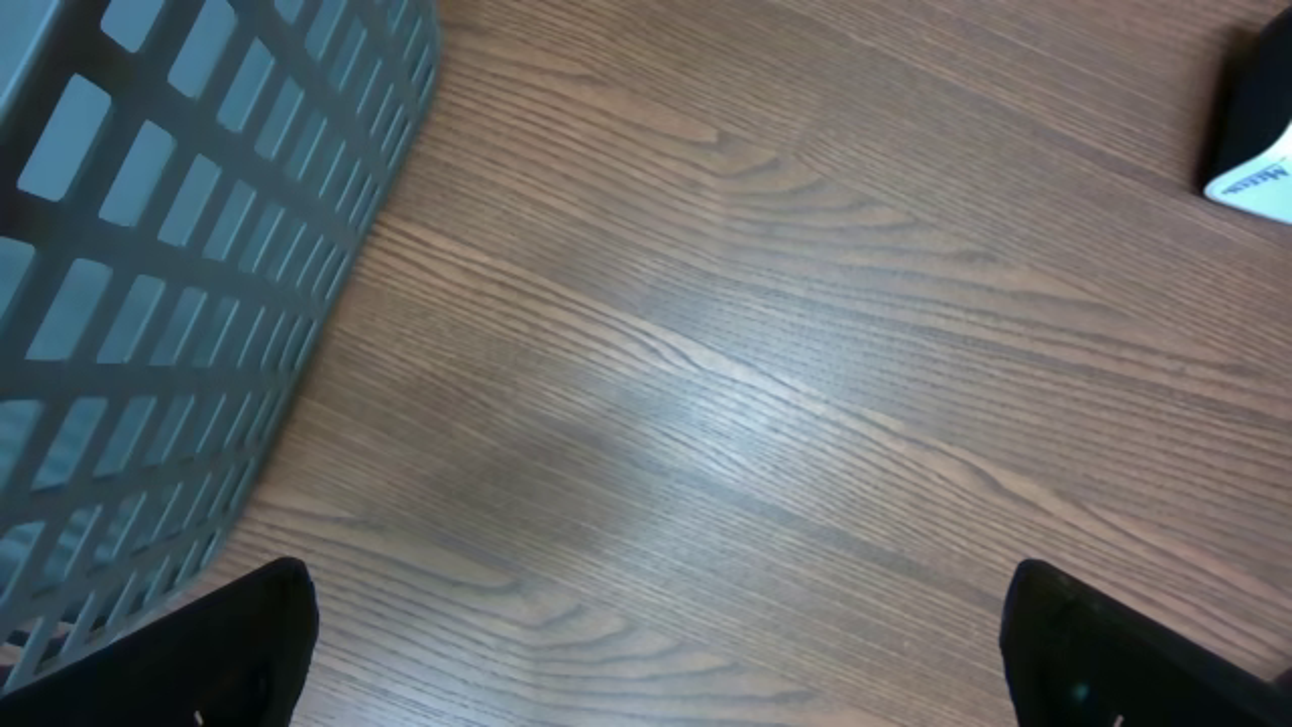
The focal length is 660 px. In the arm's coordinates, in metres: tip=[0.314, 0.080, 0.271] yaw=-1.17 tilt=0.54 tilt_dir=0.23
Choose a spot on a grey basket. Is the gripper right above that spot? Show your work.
Grey basket: at (212, 118)
Spot straight below the gripper: (596, 462)
Error right in the image: about -0.112 m
Error up in the image: about 0.106 m
Image right, in the arm's axes = (cos(yaw), sin(yaw)) = (cos(-1.17), sin(-1.17)) = (0.390, -0.921)
Image up, in the arm's axes = (-sin(yaw), cos(yaw)) = (0.921, 0.390)
Move = error right * image right + error up * image up = -0.112 * (0.390, -0.921) + 0.106 * (0.921, 0.390) = (0.054, 0.144) m
Target = tip + move = (0.314, 0.080) + (0.054, 0.144) = (0.368, 0.224) m
Distance to move = sqrt(0.054^2 + 0.144^2) = 0.154 m
Lined up (within 0.02 m)? 0.154 >= 0.02, so no
